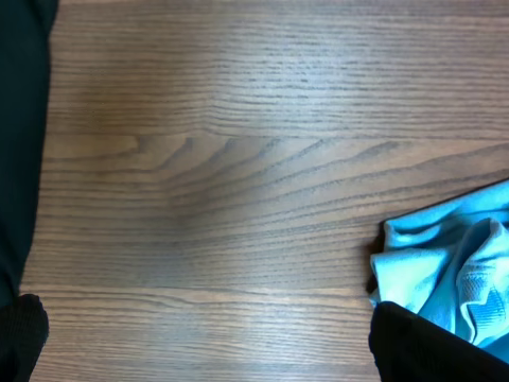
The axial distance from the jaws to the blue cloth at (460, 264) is 13 centimetres.
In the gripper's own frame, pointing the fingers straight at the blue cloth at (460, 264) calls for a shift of 18 centimetres to the right and 8 centimetres down.
